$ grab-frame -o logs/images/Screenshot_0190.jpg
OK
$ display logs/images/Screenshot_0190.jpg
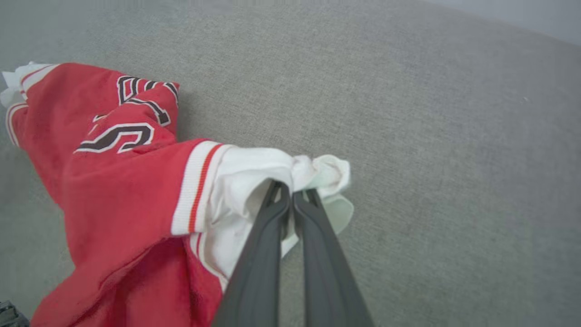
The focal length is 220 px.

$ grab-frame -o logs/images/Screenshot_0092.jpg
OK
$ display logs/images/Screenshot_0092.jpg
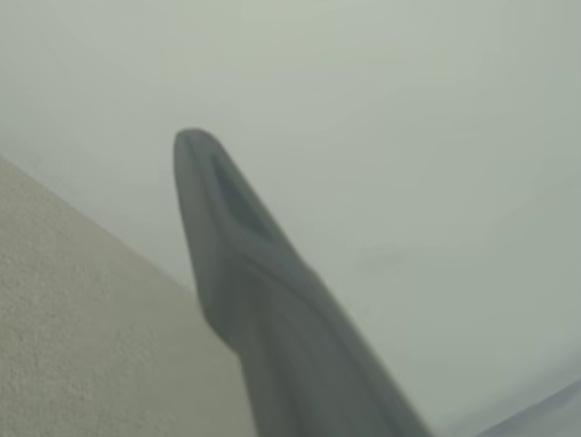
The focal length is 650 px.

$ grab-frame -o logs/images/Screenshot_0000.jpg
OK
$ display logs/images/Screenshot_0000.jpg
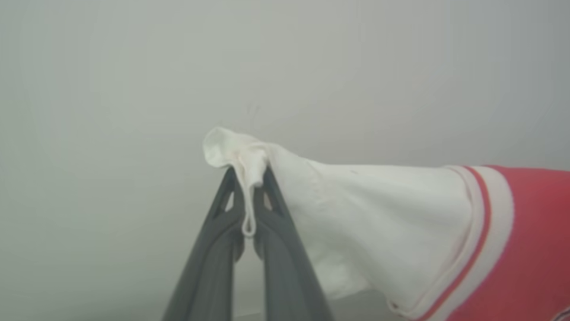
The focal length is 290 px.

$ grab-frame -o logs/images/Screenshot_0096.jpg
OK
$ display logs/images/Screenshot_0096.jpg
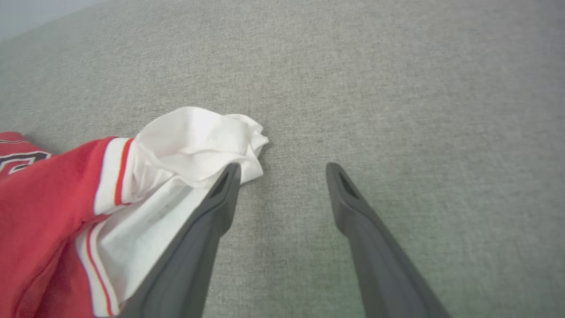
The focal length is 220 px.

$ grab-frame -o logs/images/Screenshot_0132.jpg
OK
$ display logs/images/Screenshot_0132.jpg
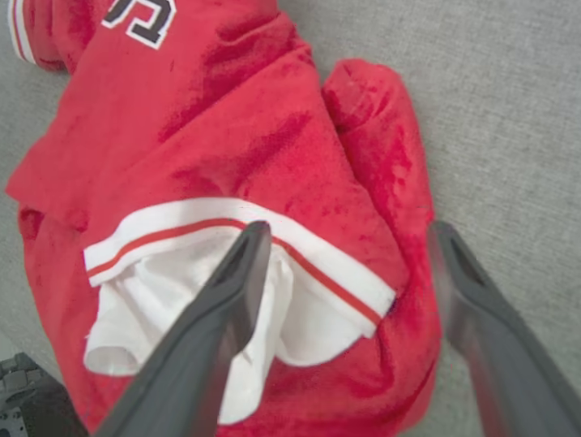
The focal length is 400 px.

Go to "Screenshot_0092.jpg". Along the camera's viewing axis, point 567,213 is 1.01 meters out.
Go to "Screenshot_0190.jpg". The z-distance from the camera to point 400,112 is 0.19 meters.
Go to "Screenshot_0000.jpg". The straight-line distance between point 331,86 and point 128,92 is 0.26 meters.
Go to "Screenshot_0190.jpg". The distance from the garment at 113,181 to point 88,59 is 0.23 meters.
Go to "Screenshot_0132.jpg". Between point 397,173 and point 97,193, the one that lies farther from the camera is point 97,193.
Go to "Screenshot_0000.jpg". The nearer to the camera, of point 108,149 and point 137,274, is point 108,149.
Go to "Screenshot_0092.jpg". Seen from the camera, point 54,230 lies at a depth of 0.45 meters.
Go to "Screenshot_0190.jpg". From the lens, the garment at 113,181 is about 0.12 meters away.
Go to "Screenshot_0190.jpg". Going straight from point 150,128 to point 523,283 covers 0.28 meters.
